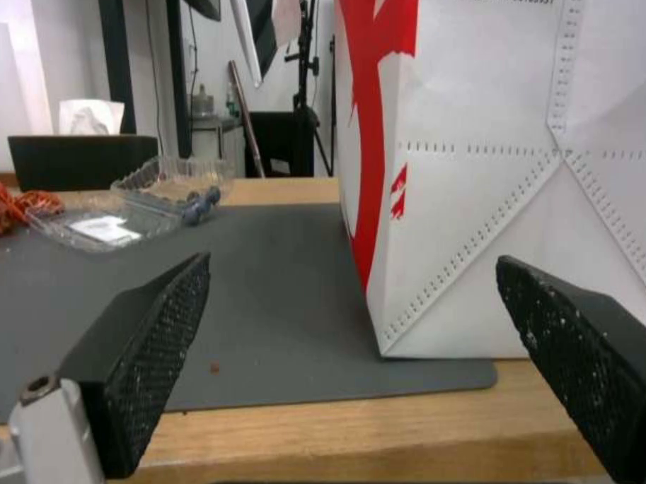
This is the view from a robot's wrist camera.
[request] Can you tell how far the takeout bag located at column 492, row 168 is from the camera?
[reply] 6.8 in
[request] Distance of the spot at column 165, row 318 from the lens?
[reply] 3.6 in
[request] What's the distance from my viewpoint to the dark grey mat located at column 279, row 276?
[reply] 12.3 in
[request] From where this photo was taken, how far away is the spot at column 109, row 95?
[reply] 36.1 in
[request] Work out how far the spot at column 397, row 239 is from the camera's viewpoint.
[reply] 7.1 in
[request] What depth does the camera see the spot at column 310, row 438 at?
[reply] 6.0 in
[request] The spot at column 285, row 394 is less than 20 in from camera, true?
[reply] yes
[request] does the spot at column 616, row 439 sit closer to the lens than the spot at column 380, row 229 does
[reply] yes
